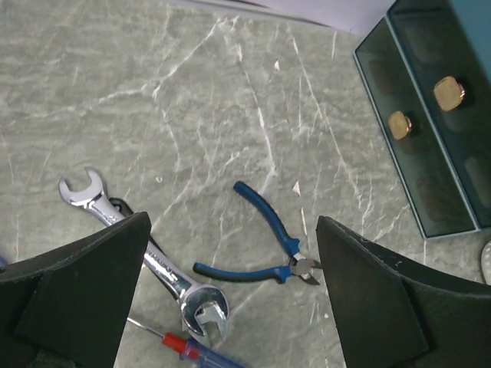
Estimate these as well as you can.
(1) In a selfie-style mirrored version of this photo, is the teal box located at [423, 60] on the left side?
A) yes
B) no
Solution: A)
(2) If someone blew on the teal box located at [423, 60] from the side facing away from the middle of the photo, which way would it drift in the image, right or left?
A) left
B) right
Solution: A)
